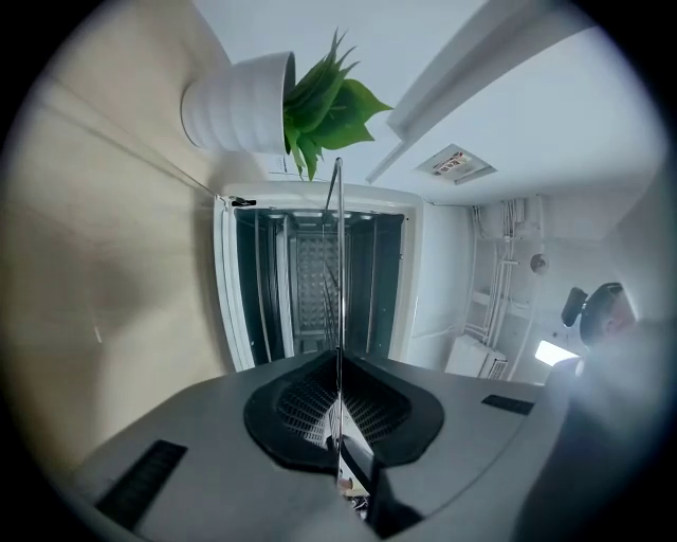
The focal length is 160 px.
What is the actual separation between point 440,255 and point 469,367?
1.522 metres

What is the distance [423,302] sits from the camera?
1842mm

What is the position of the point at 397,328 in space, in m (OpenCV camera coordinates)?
(0.086, 0.089, 0.221)

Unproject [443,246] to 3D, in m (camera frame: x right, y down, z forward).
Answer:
(1.315, -0.289, 1.802)

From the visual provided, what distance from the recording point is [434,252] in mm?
1791

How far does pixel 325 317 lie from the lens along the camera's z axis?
1.511ft

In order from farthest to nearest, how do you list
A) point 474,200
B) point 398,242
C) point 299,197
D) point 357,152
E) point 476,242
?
point 476,242
point 474,200
point 357,152
point 398,242
point 299,197

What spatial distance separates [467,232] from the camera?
1814mm

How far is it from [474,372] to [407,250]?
240.5 cm

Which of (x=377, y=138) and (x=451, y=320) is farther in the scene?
(x=451, y=320)

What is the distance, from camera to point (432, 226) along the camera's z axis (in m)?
1.751

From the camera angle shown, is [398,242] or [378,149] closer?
[398,242]

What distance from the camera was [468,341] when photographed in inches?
67.07

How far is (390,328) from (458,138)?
43.75 inches

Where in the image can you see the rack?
(340, 264)

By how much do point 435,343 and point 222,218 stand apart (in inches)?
101.46

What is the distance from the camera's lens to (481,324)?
1.694 m

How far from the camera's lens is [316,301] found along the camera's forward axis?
449 mm
